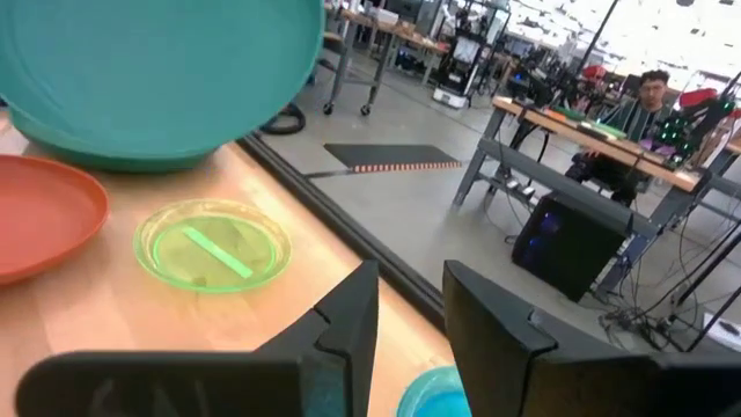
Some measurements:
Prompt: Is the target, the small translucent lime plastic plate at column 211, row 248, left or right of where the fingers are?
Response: Left

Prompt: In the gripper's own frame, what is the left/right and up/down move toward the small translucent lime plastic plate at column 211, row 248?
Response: Left 184 millimeters, down 122 millimeters

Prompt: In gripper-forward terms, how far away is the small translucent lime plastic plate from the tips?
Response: About 265 millimeters

